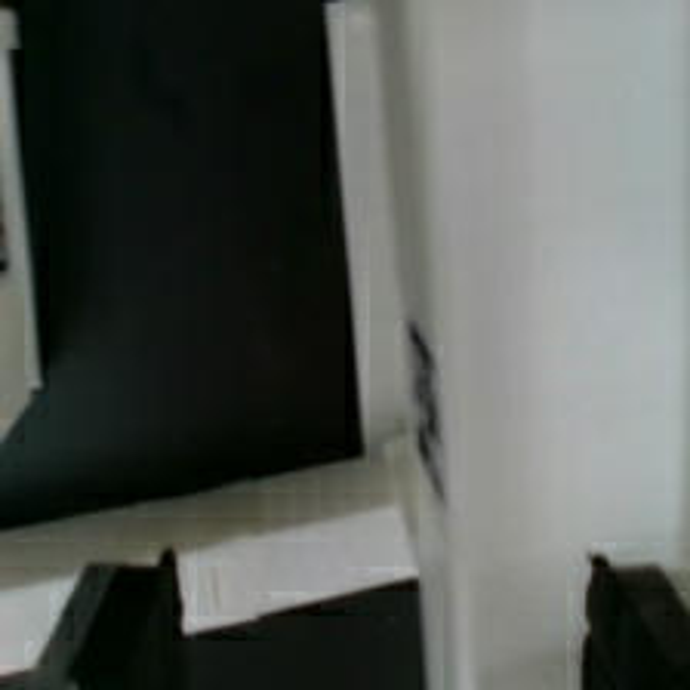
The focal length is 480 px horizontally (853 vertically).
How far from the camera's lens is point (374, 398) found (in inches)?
8.93

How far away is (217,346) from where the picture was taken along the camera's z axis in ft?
0.70

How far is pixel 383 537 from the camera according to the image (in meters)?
0.21

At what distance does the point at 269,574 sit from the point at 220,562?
20 millimetres

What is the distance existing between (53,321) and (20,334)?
13 millimetres

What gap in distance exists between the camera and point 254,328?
213mm

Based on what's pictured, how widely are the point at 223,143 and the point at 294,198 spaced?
0.103 feet

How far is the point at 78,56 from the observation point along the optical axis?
0.19m

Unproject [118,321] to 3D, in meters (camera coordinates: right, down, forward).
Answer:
(-0.097, -0.004, 0.204)

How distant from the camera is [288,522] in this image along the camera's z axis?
203 millimetres

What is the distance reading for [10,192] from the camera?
190 mm

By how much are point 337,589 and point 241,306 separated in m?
0.08

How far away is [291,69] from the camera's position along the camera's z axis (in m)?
0.20

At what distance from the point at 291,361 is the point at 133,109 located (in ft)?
0.28

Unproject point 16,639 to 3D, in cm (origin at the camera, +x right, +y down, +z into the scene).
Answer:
(-13.4, 6.8, 19.5)

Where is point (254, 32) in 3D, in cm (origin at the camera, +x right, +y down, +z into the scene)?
(-3.8, -6.9, 19.5)

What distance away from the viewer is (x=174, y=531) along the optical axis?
20.6 centimetres

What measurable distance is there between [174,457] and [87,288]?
0.175 feet
